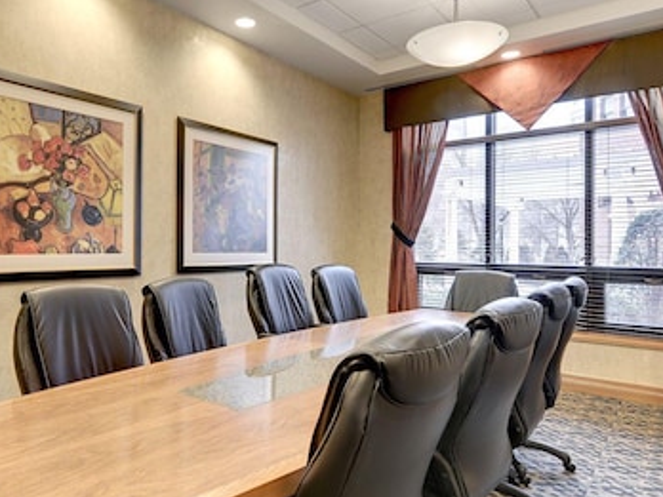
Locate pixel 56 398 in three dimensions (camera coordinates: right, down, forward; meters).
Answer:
(-0.88, 0.48, 1.54)

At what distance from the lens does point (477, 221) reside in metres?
5.11

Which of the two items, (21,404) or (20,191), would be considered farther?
(20,191)

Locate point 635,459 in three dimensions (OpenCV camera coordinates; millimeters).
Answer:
(1679, 1178, 3177)

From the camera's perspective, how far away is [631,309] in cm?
444

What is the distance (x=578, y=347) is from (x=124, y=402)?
13.3 feet

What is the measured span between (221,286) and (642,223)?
3.38 m

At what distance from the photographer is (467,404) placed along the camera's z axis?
162cm

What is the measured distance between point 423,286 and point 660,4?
2.98 meters

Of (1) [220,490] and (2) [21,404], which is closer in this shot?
(1) [220,490]

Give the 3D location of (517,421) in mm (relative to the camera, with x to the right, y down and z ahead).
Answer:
(753, 715, 2278)

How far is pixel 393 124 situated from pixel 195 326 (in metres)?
3.63

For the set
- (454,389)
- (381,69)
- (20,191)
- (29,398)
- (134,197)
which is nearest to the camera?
(454,389)

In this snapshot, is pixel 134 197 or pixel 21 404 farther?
pixel 134 197

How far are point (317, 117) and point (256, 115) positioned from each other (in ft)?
3.03

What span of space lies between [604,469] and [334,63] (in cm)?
361

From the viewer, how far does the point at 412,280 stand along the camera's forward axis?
17.4 ft

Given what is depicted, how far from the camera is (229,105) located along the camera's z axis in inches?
157

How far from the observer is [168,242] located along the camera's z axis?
3.48 metres

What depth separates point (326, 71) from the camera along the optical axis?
190 inches

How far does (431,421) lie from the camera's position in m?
1.25

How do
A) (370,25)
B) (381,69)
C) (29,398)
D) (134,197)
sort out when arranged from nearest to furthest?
1. (29,398)
2. (134,197)
3. (370,25)
4. (381,69)

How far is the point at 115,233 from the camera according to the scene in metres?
3.06
